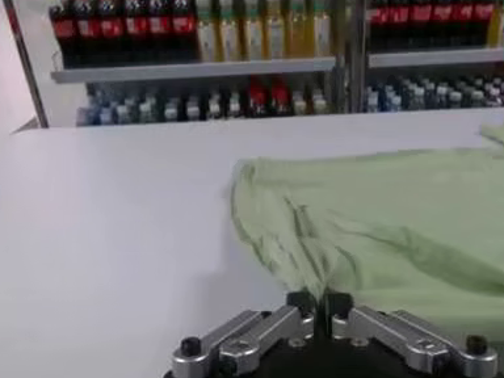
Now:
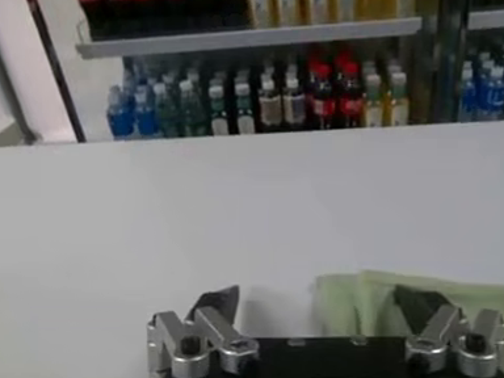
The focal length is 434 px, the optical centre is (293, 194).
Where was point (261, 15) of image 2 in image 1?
[209, 52]
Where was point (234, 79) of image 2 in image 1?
[186, 103]
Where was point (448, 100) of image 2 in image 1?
hidden
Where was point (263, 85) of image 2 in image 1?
[210, 108]
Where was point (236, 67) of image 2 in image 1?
[188, 94]
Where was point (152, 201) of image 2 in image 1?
[142, 150]
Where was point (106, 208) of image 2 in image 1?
[114, 154]
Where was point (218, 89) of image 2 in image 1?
[173, 111]
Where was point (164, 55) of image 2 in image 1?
[127, 83]
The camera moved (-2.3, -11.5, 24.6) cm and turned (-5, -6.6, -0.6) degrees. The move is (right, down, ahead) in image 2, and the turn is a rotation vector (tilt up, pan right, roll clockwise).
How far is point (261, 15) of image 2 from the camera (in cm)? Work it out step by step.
Match in image 1: (209, 52)
Lens distortion: small
With the camera's turn undone = (209, 52) rotated by (5, 6.6, 0.6) degrees = (260, 11)
Disparity in y = 11 - 15 = -4 px, too small to triangulate
Depth ≈ 109.2 cm
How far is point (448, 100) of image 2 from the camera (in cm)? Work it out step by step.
Match in image 1: hidden, so can't triangulate
Depth ≈ 116.1 cm
